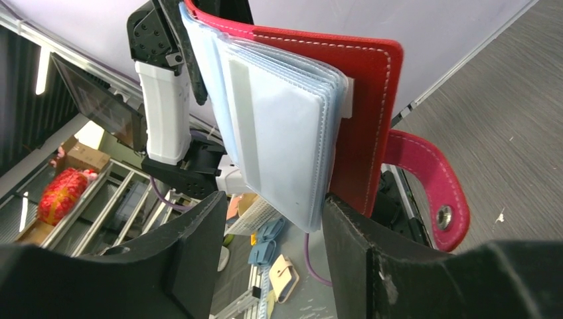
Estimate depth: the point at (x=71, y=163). Approximately 382 cm.
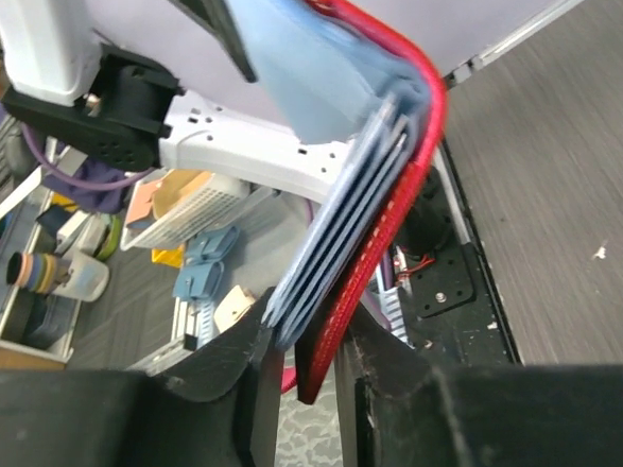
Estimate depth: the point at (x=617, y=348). Approximately 37 cm.
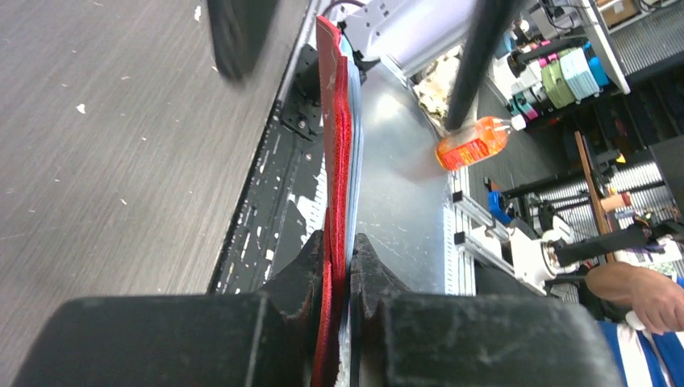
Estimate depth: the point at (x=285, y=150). Approximately 54 cm.
